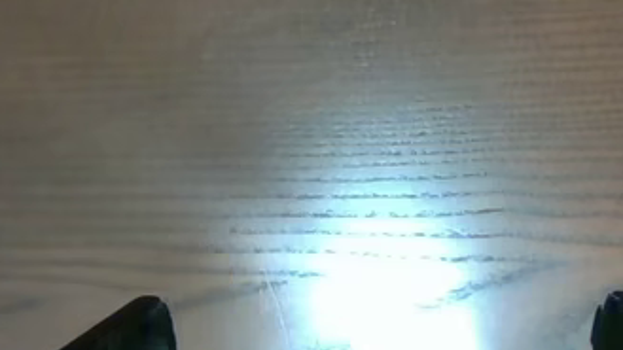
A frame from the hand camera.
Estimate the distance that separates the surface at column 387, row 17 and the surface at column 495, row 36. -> 4.2 centimeters
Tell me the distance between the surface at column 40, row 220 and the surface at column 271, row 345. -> 11.1 centimeters
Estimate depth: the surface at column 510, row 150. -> 24.2 centimeters
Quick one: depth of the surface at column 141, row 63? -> 24.7 centimeters
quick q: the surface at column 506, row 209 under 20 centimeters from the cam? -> No
